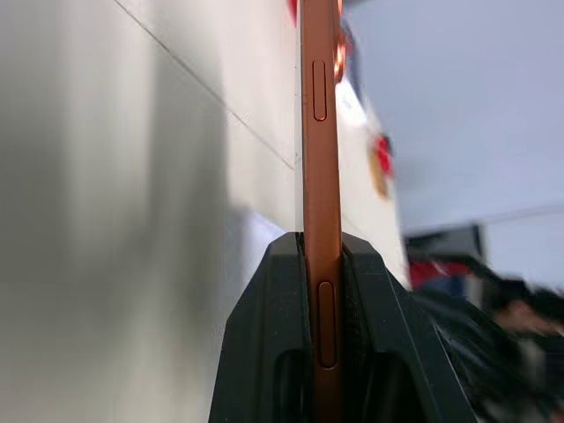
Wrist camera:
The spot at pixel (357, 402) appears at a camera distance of 63 millimeters.
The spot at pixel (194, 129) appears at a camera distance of 197 millimeters.
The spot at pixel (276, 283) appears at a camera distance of 67 millimeters.
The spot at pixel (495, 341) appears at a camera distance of 161 millimeters.
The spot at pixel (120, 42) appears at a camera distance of 160 millimeters.
